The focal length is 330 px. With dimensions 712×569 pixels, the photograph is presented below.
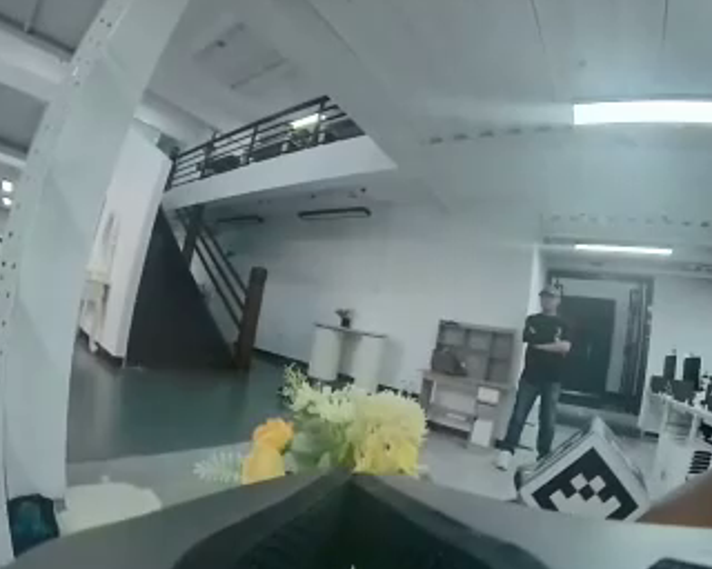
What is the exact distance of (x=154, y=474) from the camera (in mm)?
1379

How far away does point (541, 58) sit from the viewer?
177.8 centimetres

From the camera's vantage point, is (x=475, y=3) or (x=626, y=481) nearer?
(x=626, y=481)

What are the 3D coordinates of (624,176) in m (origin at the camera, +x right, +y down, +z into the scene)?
(2.629, -1.085, 2.716)

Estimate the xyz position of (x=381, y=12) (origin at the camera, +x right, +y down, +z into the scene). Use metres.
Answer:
(0.153, -1.665, 1.731)

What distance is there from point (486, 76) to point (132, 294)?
351.1cm

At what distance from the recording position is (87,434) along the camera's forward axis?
1.384m

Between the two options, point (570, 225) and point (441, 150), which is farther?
point (570, 225)

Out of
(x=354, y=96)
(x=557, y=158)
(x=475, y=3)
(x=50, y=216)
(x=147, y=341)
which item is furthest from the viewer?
(x=147, y=341)

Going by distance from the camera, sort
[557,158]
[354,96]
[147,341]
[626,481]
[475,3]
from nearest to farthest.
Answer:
[626,481], [475,3], [354,96], [557,158], [147,341]

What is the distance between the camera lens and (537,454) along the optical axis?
9.857 feet

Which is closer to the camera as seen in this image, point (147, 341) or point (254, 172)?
point (147, 341)

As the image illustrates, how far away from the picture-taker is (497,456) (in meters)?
2.935

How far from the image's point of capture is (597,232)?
3897 mm

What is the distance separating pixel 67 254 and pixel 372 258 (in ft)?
12.855

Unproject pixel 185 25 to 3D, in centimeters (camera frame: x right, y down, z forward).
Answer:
(-312.4, -480.9, 495.3)

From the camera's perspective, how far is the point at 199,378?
3.051m

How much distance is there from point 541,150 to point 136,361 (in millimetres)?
4472

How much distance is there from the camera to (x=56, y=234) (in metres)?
0.897

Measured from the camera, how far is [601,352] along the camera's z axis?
5.168m

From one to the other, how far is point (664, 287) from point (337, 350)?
5.516m

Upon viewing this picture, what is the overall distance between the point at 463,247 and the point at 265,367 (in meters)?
3.021

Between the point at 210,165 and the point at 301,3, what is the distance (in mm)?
5163
